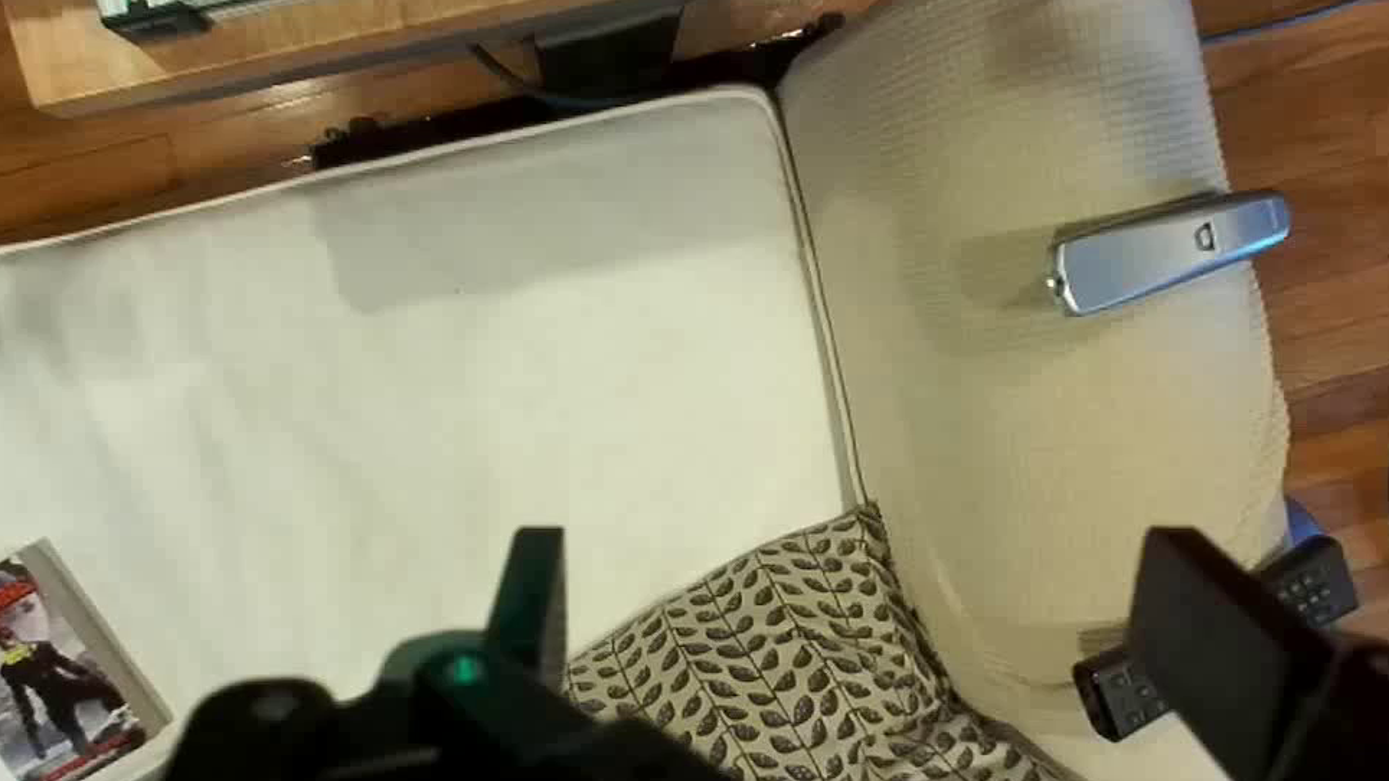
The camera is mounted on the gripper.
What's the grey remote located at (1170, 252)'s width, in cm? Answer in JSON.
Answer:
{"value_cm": 4.9}
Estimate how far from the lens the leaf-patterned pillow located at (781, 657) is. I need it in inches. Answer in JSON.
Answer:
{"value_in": 29.9}
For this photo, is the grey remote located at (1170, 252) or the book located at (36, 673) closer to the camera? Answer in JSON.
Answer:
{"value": "grey remote"}
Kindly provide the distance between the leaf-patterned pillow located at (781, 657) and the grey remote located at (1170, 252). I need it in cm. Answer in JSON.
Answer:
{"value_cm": 36.5}
